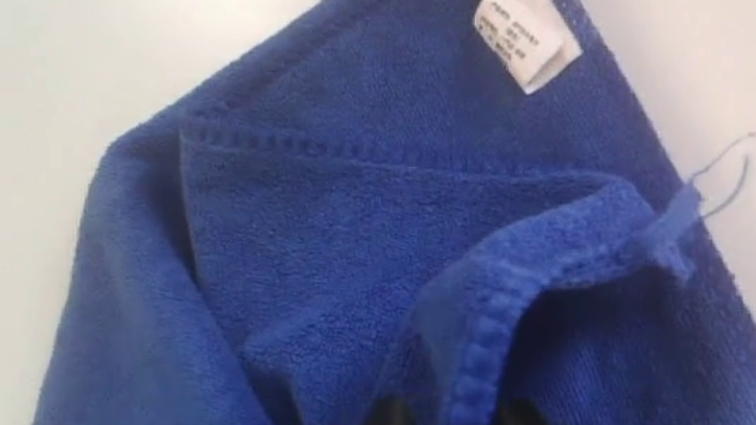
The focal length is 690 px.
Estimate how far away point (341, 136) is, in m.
0.193
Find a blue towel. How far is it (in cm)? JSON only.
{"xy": [356, 222], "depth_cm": 19.2}
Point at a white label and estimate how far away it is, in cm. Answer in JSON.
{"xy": [523, 27], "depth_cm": 18.0}
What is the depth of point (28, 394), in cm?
23.7
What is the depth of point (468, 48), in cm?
18.6
